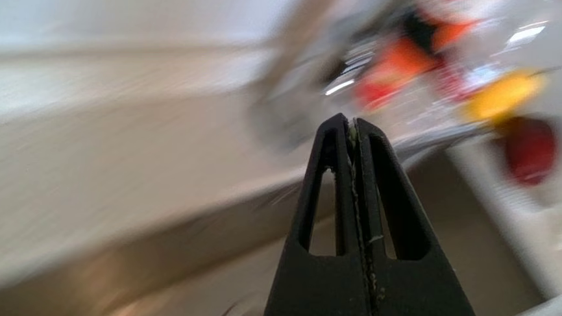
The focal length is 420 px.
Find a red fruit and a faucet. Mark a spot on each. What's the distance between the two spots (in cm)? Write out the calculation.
Red fruit: pixel (530, 140), depth: about 48.6 cm
Faucet: pixel (307, 95), depth: about 30.5 cm
Offset in the image plane: about 26.0 cm
Depth offset = 48.6 - 30.5 = 18.1 cm
Distance = sqrt(offset in the image plane^2 + depth offset^2) = sqrt(26.0^2 + 18.1^2) = 31.7 cm
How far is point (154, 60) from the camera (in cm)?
28.3
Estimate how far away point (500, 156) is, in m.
0.511
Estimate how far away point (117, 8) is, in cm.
23.7
